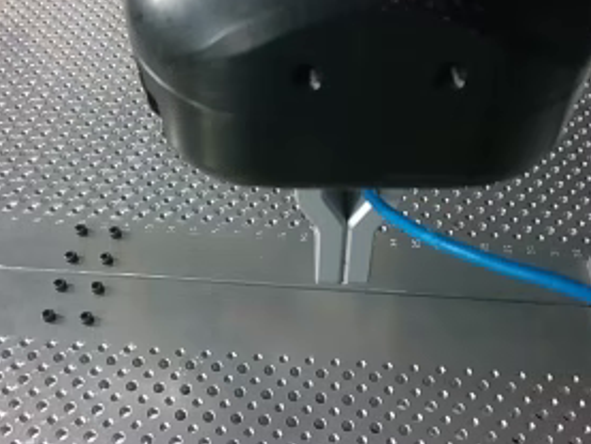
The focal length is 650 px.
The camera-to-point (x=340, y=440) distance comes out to 45.2 centimeters.
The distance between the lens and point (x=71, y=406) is 47.0 centimeters.
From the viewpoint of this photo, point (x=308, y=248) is 56.8 centimeters away.
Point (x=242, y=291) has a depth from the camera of 53.6 centimeters.
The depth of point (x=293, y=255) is 56.3 centimeters.
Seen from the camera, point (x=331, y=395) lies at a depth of 47.5 centimeters.
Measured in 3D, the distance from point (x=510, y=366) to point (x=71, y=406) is 32.9 centimeters.
